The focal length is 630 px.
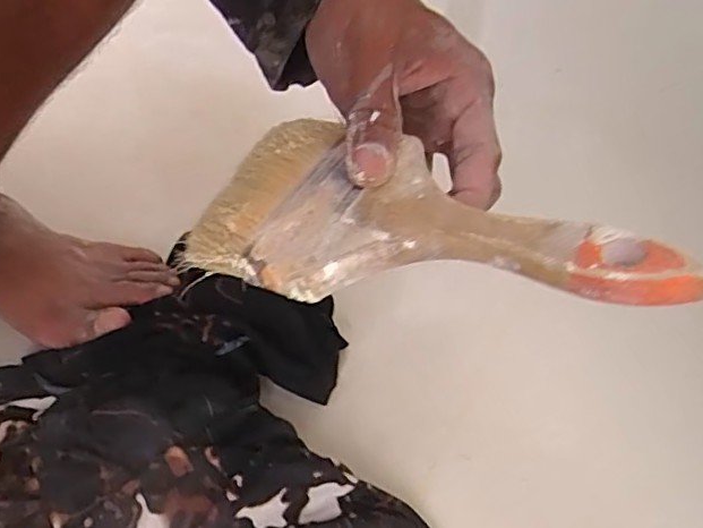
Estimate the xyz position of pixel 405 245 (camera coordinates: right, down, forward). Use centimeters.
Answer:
(2.2, -0.8, 25.6)

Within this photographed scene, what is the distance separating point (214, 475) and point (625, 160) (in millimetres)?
1108

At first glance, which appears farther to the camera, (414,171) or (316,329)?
(316,329)

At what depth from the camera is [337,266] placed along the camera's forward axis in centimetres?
25.8

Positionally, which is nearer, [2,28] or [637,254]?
[637,254]

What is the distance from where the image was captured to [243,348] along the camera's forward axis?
39.1 centimetres

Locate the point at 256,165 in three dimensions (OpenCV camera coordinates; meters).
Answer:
(-0.046, -0.047, 0.306)

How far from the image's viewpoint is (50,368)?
0.388m

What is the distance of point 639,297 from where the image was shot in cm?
21.6

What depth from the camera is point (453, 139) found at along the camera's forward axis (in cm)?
30.2

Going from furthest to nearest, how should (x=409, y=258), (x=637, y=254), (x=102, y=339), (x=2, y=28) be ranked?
1. (x=102, y=339)
2. (x=2, y=28)
3. (x=409, y=258)
4. (x=637, y=254)

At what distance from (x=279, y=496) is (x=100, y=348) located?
147 mm

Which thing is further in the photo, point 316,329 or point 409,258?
point 316,329

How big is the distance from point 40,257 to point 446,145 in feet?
0.937

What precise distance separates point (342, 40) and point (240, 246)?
0.348 feet

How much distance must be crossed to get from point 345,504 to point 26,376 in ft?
0.684

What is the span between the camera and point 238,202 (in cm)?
29.1

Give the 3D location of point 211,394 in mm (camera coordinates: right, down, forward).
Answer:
(-78, 73, 353)

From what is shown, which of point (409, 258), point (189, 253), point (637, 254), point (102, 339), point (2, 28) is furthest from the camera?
point (102, 339)

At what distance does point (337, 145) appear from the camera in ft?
1.009

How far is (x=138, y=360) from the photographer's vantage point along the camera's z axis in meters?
0.373

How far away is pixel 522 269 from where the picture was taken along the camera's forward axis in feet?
0.779

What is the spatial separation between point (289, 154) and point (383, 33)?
7.1 centimetres
